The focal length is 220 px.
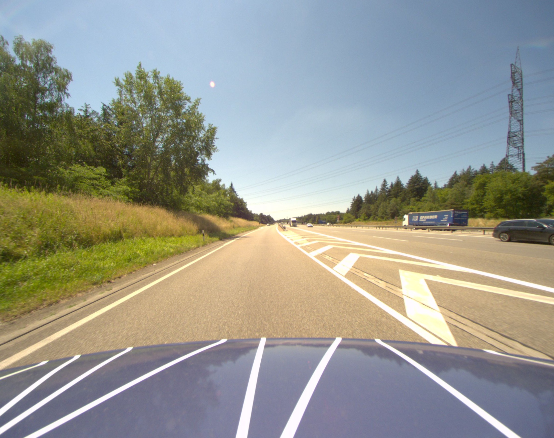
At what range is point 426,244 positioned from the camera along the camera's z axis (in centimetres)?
1696

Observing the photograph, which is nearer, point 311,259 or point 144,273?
point 144,273

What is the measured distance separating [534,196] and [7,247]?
309 ft

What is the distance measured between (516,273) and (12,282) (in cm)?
1342

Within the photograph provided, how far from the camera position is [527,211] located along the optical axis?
206 feet

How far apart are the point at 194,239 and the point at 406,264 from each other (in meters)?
14.3

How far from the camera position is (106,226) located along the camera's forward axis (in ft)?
30.1

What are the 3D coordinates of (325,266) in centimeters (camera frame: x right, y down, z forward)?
(191, 192, 907)

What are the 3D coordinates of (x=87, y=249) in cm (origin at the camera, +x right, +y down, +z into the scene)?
(-707, 114, 779)

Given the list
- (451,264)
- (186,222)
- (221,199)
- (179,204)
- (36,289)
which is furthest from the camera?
(221,199)

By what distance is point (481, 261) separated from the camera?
9.69 metres

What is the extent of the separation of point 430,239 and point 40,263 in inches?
1031

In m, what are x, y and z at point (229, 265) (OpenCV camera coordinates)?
(-1.99, 1.91, 9.03)

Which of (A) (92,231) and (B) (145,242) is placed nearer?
(A) (92,231)

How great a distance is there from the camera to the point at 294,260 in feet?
34.7

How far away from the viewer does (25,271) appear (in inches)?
196

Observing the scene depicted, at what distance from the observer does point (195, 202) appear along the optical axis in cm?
3881

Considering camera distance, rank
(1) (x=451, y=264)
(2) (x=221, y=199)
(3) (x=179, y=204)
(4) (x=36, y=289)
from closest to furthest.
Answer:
1. (4) (x=36, y=289)
2. (1) (x=451, y=264)
3. (3) (x=179, y=204)
4. (2) (x=221, y=199)

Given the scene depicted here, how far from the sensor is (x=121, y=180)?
3082 centimetres

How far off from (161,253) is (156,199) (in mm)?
18527

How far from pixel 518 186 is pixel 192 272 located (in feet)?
285

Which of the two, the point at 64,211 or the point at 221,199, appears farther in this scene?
the point at 221,199

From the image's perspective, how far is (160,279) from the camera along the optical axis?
268 inches
